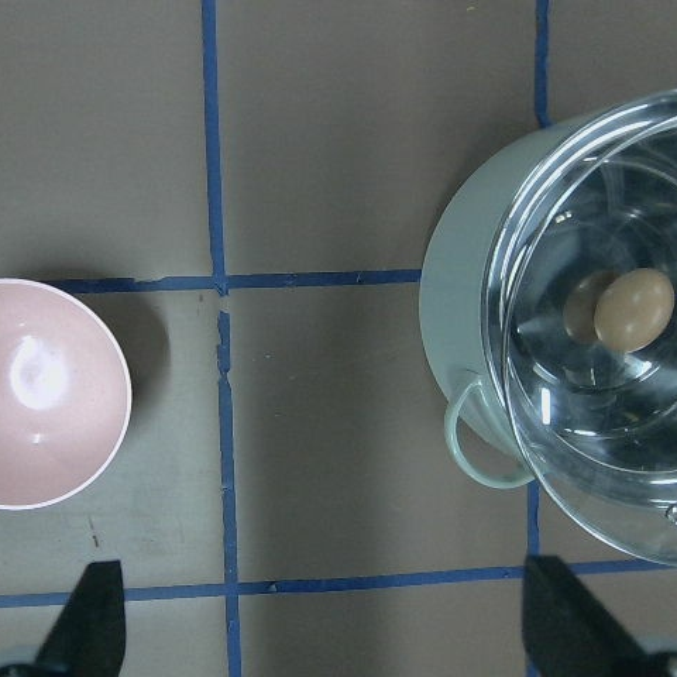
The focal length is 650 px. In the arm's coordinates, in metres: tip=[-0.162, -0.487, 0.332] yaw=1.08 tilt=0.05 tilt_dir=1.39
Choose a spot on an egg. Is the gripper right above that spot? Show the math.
Egg: pixel (635, 306)
Going straight down, the gripper lands at: (264, 376)
Gap right in the image ≈ 0.236 m
Gap up in the image ≈ 0.052 m
Image right, in the arm's axes = (cos(yaw), sin(yaw)) = (cos(1.08), sin(1.08)) = (0.471, 0.882)
Image up, in the arm's axes = (-sin(yaw), cos(yaw)) = (-0.882, 0.471)
Move = gap right * image right + gap up * image up = 0.236 * (0.471, 0.882) + 0.052 * (-0.882, 0.471) = (0.065, 0.233) m
New position = tip + move = (-0.162, -0.487) + (0.065, 0.233) = (-0.097, -0.254) m
Distance to move = sqrt(0.065^2 + 0.233^2) = 0.242 m
Lined up (within 0.02 m)? 0.242 >= 0.02, so no
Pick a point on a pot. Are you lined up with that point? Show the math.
Pot: pixel (569, 275)
Going straight down, the gripper lands at: (264, 376)
Gap right in the image ≈ 0.214 m
Gap up in the image ≈ 0.072 m
Image right, in the arm's axes = (cos(yaw), sin(yaw)) = (cos(1.08), sin(1.08)) = (0.471, 0.882)
Image up, in the arm's axes = (-sin(yaw), cos(yaw)) = (-0.882, 0.471)
Move = gap right * image right + gap up * image up = 0.214 * (0.471, 0.882) + 0.072 * (-0.882, 0.471) = (0.037, 0.223) m
New position = tip + move = (-0.162, -0.487) + (0.037, 0.223) = (-0.125, -0.264) m
Distance to move = sqrt(0.037^2 + 0.223^2) = 0.226 m
Lined up (within 0.02 m)? 0.226 >= 0.02, so no
